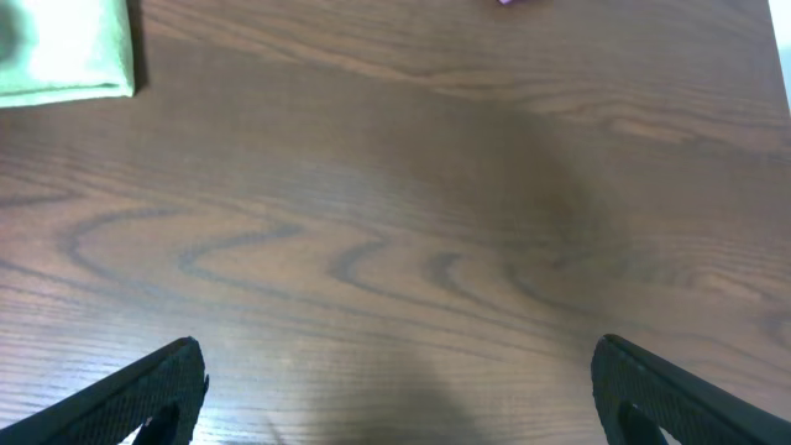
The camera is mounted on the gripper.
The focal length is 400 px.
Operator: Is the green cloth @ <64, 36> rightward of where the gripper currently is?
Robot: no
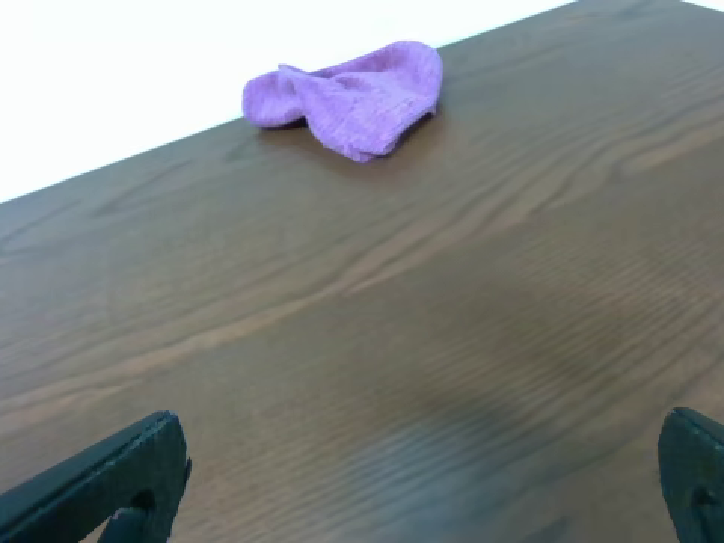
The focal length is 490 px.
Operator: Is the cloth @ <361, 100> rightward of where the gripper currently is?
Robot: no
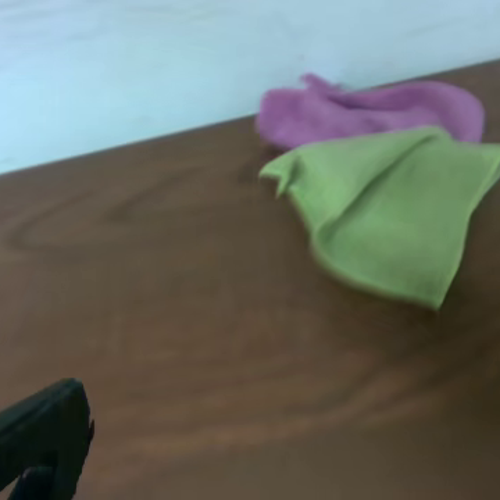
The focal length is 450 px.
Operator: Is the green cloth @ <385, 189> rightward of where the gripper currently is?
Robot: yes
